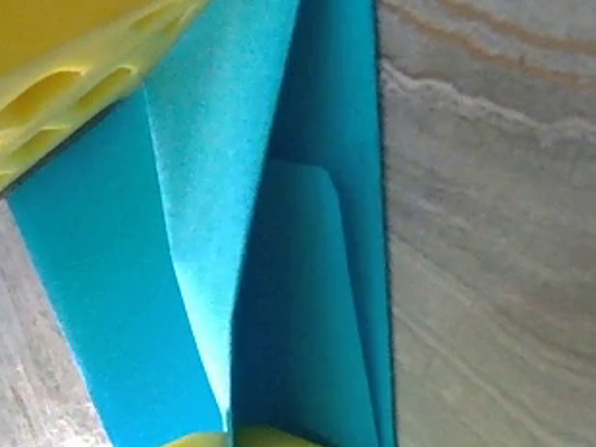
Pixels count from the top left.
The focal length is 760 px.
Question: As seen in the photo, which lies farther from the camera: point <74, 326> or the paper at <195, 182>?
Answer: point <74, 326>

Question: Depth reading at point <321, 316>? Use centimetres.
Answer: 8.6

Question: Which is nearer in depth, point <89, 444> or point <39, 66>?
Answer: point <39, 66>

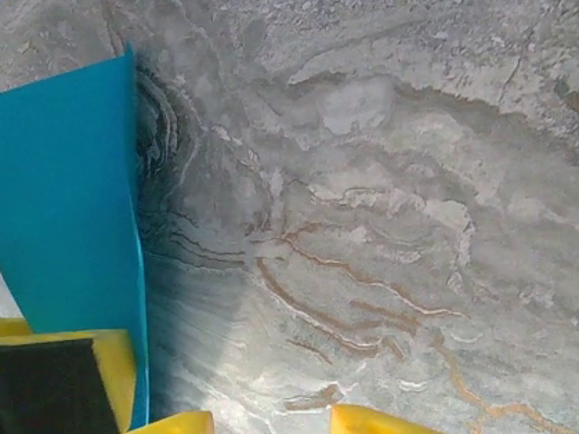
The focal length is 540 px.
Question: As seen in the photo, which lies farther from the camera: the cyan paper at <51, 202> or point <268, 181>?
Answer: cyan paper at <51, 202>

Question: Depth reading at point <259, 408>? Use centimetres.
Answer: 18.8

Question: Which is nearer in depth, point <235, 165> or point <129, 24>?
Answer: point <235, 165>

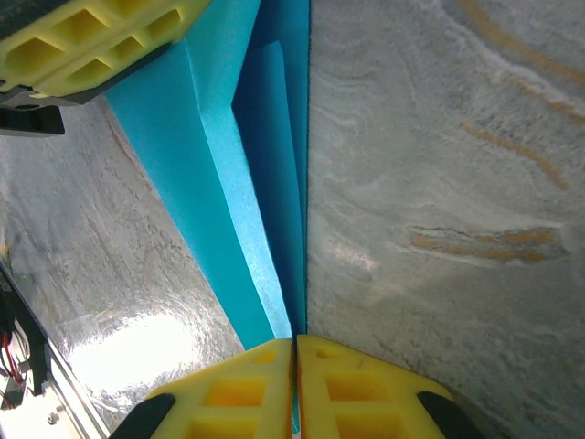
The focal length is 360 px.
Question: As seen in the photo, which lies farther from the camera: point <490, 250> or the paper at <265, 183>?
Answer: paper at <265, 183>

Question: Depth reading at point <205, 328>? Use centimetres.
Answer: 12.6

